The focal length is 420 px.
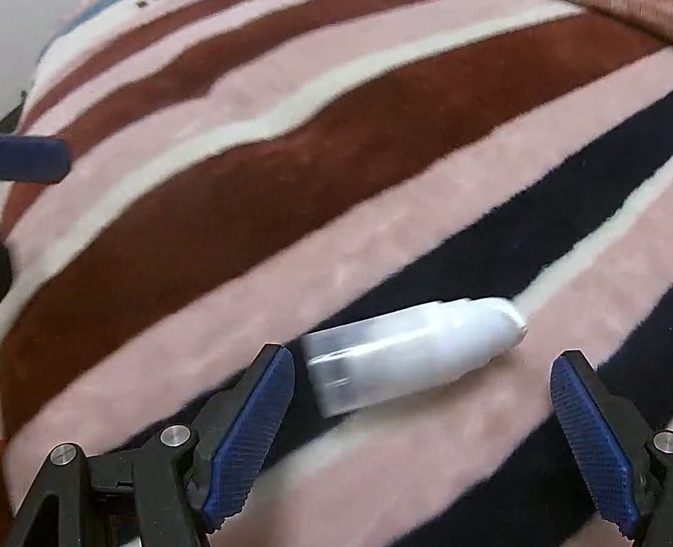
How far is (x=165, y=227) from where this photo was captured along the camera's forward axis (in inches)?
6.95

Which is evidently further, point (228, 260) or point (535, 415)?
point (228, 260)

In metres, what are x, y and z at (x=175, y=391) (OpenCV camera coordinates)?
(-0.057, 0.040, 0.135)

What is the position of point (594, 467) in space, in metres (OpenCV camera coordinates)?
(0.053, 0.044, 0.072)

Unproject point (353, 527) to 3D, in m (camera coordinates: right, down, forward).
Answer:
(0.002, 0.072, 0.105)

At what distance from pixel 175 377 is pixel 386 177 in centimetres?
11.3

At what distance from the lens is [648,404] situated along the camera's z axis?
0.101 m

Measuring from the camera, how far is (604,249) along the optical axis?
0.133 meters

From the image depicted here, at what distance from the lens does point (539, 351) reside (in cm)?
12.0

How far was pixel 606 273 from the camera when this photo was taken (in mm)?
128

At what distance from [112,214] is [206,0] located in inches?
11.55

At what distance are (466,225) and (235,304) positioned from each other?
8.9 centimetres

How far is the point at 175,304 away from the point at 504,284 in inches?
4.73

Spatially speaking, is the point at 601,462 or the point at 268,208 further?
the point at 268,208

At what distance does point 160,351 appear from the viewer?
0.144 m

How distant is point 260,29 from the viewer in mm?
278

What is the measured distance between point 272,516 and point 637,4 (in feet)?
1.247

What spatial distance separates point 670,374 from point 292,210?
6.02 inches

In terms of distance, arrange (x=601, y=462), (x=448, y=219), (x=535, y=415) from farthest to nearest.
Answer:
(x=448, y=219), (x=535, y=415), (x=601, y=462)

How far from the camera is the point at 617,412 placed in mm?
74

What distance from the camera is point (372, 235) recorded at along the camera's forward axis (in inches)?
6.10

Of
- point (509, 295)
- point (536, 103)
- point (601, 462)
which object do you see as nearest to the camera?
point (601, 462)
